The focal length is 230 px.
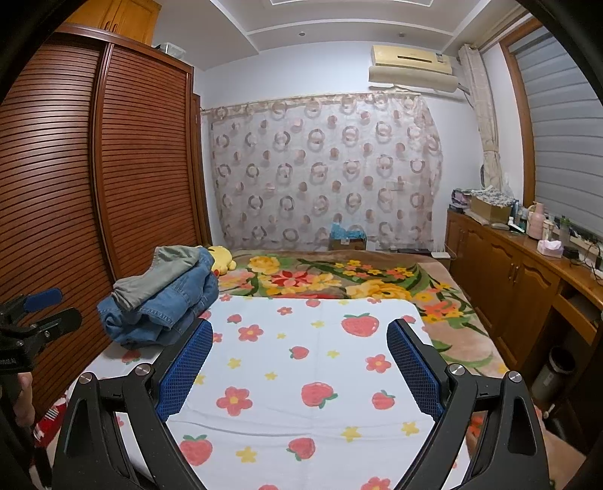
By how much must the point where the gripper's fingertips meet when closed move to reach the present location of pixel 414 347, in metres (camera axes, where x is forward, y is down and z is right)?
(-0.040, 0.002, 0.049)

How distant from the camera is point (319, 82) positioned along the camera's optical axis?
170.7 centimetres

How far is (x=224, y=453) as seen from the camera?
0.209 meters

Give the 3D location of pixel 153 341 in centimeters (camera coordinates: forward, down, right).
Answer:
(37.7, 16.1, -28.4)

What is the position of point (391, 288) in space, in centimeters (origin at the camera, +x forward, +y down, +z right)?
(109.4, 14.6, 44.8)

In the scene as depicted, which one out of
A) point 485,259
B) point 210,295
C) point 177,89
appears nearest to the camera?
point 210,295

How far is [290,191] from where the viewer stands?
2.114 meters

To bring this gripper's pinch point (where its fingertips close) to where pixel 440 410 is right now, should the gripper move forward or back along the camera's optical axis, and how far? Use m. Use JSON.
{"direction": "back", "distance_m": 0.070}

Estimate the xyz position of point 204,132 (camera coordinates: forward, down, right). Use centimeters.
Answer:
(203.3, -128.8, -97.2)

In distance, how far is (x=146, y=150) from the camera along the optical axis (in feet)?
2.863

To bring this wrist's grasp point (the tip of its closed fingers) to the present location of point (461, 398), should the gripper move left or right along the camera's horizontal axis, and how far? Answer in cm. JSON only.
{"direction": "right", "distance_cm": 5.4}

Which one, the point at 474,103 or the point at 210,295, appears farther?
the point at 474,103

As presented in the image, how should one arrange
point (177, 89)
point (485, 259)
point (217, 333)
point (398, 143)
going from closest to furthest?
point (217, 333) → point (177, 89) → point (485, 259) → point (398, 143)

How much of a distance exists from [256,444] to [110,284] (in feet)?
3.028

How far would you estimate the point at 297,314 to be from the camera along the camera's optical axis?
504 mm

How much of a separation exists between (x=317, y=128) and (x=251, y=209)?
992mm

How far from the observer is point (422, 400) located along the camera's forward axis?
7.2 cm

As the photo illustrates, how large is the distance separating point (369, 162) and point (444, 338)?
1652 millimetres

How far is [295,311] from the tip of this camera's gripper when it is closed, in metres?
0.397

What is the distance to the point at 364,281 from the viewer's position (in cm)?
118.7

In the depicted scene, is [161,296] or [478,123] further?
[478,123]

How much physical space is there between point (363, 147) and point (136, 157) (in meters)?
1.748

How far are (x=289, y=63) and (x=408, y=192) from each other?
166.2 cm

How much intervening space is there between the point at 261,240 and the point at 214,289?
70.84 inches

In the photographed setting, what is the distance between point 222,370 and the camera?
0.350 meters

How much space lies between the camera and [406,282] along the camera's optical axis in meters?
1.147

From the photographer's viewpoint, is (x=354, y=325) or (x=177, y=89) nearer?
(x=354, y=325)
